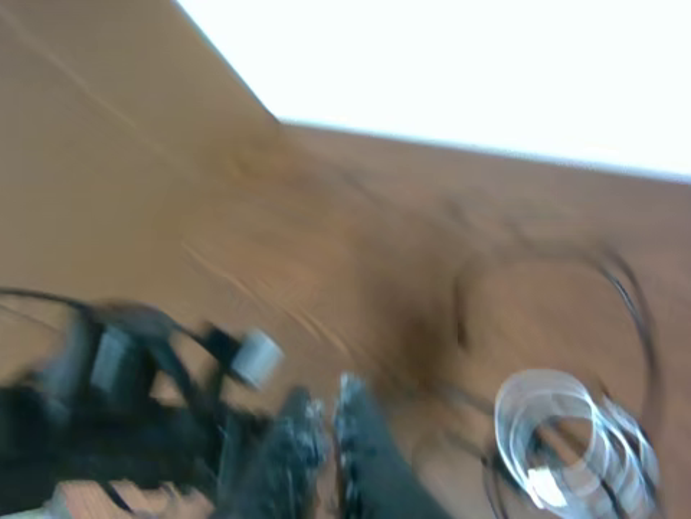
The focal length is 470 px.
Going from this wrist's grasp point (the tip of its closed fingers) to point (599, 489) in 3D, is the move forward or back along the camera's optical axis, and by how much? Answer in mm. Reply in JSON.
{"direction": "forward", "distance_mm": 325}

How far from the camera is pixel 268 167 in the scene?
3.038 feet

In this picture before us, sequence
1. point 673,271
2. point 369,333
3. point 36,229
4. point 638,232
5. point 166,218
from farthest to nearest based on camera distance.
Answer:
point 166,218 → point 36,229 → point 369,333 → point 638,232 → point 673,271

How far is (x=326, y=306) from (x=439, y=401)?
219 mm

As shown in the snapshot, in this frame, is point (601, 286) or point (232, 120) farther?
point (232, 120)

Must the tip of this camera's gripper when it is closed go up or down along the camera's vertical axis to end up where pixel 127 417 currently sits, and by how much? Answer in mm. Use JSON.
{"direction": "down", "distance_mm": 74}

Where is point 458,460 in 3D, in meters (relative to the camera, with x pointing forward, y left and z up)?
(0.486, -0.115, -0.206)

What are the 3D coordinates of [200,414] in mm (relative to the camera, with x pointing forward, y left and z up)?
(357, 113, -120)

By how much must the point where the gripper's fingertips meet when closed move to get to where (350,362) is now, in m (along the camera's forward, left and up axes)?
(0.513, -0.012, -0.099)

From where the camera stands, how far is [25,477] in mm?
260

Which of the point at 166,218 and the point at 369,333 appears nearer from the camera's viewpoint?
the point at 369,333

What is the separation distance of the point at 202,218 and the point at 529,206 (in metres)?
0.642

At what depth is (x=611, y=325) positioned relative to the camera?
48.0cm

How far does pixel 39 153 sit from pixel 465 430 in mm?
770

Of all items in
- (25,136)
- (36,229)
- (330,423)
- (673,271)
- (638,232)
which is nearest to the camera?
(673,271)

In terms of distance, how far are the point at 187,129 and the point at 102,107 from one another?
0.161 m

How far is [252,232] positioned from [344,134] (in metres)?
0.246

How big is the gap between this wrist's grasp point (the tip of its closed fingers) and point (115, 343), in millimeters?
251

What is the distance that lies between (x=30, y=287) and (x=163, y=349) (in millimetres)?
653

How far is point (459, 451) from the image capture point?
490 mm

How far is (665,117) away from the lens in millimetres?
464

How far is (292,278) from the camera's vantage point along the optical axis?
73.8 cm

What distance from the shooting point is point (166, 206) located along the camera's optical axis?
0.918m

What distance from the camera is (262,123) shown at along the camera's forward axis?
1.006 meters

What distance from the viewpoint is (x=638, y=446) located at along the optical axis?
42.1 cm

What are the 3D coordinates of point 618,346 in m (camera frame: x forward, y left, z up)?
(0.467, -0.263, -0.084)

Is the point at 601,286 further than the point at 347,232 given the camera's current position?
No
